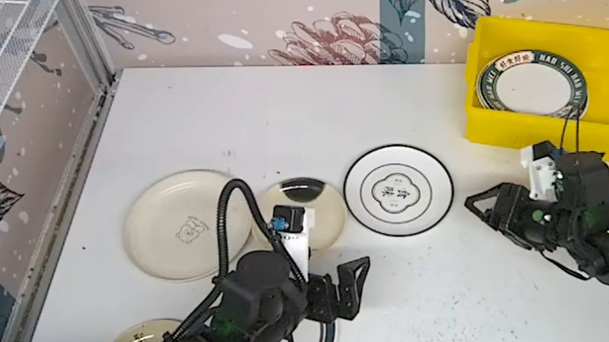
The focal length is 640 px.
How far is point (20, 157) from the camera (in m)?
1.029
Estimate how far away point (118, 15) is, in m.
1.200
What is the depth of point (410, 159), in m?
1.098
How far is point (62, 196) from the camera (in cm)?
112.6
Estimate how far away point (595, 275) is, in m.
0.736
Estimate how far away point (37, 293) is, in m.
1.001
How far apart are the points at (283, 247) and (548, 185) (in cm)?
37.6
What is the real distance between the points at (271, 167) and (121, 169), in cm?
25.7
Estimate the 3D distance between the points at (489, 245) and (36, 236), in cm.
74.6
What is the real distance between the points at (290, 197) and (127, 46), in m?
0.488
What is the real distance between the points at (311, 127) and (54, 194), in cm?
46.4
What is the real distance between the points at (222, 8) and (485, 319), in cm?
71.8
